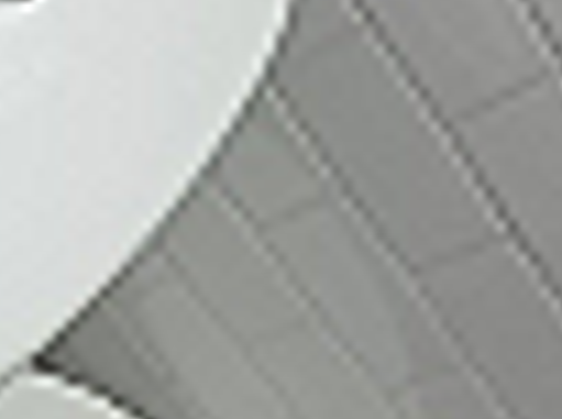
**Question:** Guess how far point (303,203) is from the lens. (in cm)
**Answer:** 63.3

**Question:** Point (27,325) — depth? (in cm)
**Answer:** 29.8

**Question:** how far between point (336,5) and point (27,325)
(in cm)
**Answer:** 31.5

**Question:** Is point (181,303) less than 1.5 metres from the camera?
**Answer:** Yes

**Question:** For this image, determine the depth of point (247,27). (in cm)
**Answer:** 40.7

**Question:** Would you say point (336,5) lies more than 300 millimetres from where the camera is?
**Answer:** Yes

